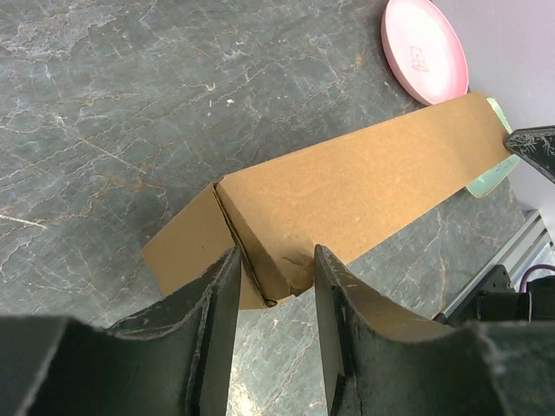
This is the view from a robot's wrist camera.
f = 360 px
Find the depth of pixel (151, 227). 12.3 inches
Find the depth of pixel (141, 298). 11.6 inches
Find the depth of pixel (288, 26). 17.6 inches
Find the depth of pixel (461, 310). 19.5 inches
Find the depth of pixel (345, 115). 18.4 inches
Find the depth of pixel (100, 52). 12.6 inches
